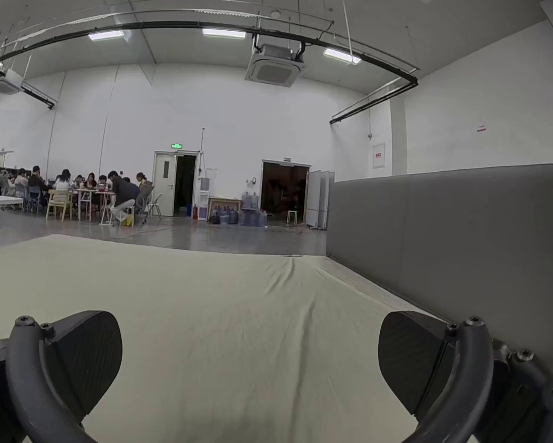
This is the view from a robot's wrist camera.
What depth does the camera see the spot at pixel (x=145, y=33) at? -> 164.4 inches
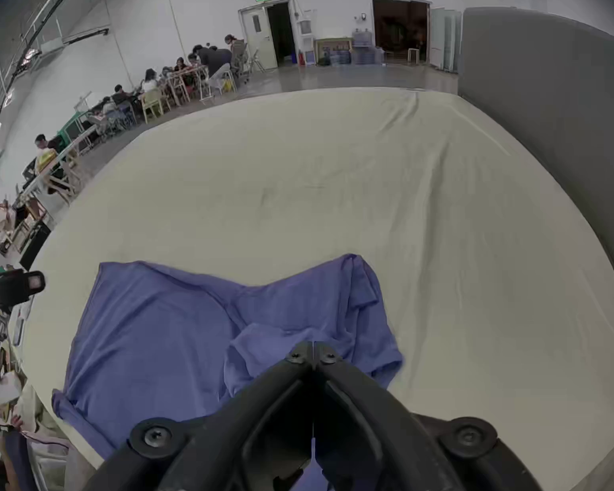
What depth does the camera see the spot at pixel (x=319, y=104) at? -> 30.7 inches
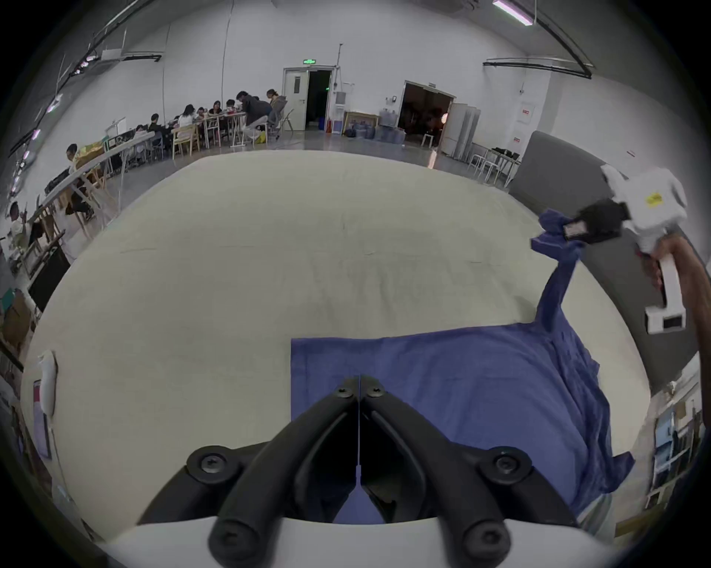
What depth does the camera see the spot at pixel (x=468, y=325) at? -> 11.5 inches
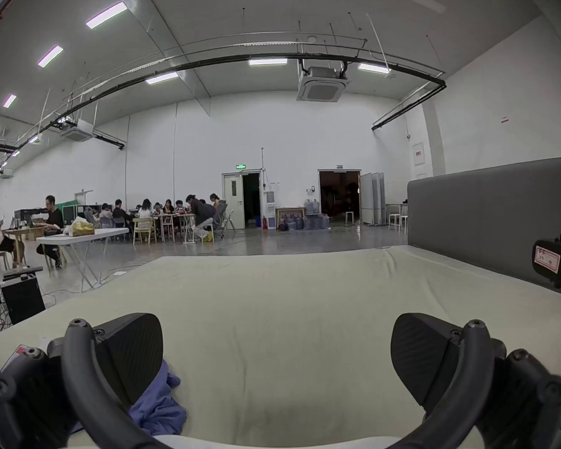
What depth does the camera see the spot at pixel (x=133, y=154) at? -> 266.2 inches
